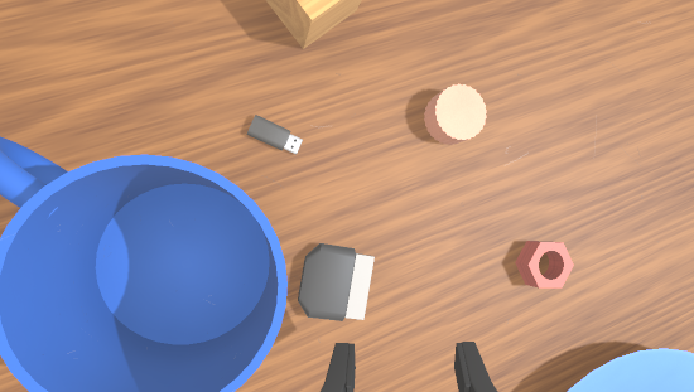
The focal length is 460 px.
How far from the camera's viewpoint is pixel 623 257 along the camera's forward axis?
0.899 ft

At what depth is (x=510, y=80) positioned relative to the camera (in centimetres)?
26.3

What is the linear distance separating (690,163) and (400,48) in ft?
0.68

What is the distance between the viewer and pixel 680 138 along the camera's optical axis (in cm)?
28.6

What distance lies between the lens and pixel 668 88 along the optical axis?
0.28m

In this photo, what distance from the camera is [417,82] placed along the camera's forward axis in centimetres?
25.2

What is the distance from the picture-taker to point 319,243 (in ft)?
0.76

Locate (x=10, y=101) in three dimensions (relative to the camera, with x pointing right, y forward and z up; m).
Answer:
(-0.145, 0.215, 0.041)

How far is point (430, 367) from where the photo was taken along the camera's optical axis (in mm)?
247

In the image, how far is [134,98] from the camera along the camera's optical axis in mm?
225

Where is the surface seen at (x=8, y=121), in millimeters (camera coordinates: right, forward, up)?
(-146, 215, 32)
